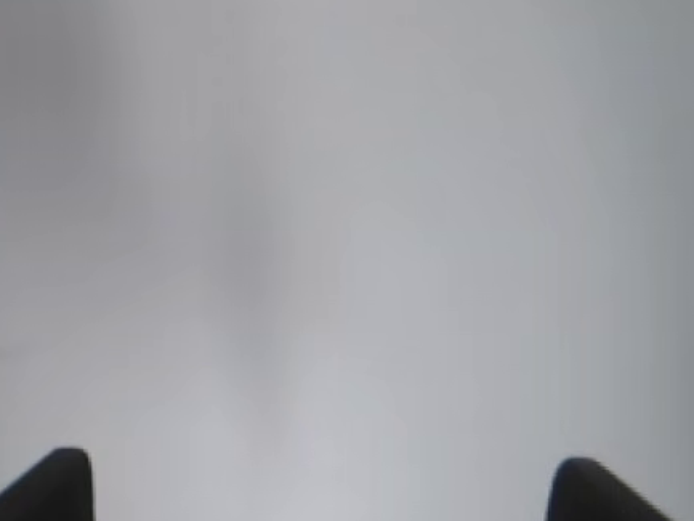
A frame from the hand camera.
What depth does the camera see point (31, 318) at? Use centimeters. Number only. 27
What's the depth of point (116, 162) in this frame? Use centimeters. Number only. 28
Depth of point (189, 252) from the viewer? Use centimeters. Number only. 28
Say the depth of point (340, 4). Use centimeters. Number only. 30
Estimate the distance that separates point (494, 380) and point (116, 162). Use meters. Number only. 0.16
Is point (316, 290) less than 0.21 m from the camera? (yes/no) no
